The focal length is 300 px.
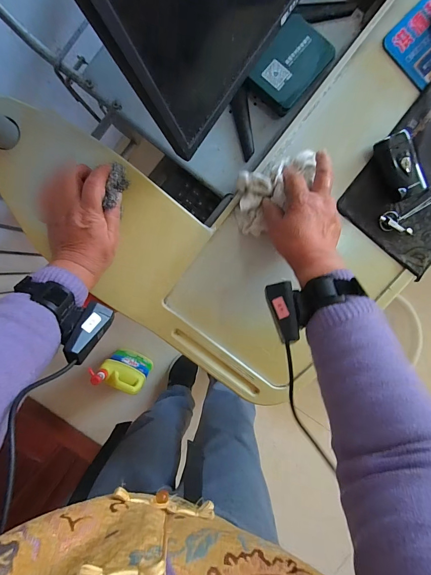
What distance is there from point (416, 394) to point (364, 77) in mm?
442

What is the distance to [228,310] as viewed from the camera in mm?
475

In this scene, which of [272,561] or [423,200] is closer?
[272,561]

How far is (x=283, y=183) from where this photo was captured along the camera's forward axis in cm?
40.7

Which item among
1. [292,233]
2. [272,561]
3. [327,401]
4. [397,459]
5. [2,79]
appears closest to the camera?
[272,561]

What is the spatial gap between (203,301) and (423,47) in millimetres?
488

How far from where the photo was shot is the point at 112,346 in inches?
43.64

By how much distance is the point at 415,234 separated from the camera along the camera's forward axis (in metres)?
0.469

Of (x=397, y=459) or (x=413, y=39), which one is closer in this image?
(x=397, y=459)

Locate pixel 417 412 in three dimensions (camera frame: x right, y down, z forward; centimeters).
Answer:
(16.3, 10.1, 24.4)

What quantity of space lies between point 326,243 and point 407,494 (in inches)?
9.97

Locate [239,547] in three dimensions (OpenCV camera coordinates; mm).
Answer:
(15, 171, 198)

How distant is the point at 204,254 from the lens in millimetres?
455

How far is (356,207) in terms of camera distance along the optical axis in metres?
0.461

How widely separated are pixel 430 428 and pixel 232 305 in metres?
0.288

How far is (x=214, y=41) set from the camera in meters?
0.511

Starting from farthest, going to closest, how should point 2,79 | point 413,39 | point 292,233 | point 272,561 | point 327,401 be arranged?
point 2,79 → point 413,39 → point 292,233 → point 327,401 → point 272,561

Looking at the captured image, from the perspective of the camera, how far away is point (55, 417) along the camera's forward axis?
109.8 centimetres

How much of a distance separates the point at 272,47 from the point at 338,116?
0.136 m

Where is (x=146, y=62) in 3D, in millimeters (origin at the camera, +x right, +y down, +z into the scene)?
(-113, -371, 497)

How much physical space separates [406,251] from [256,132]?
0.299m

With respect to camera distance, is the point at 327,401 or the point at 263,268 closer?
the point at 327,401

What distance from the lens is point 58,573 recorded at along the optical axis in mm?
169
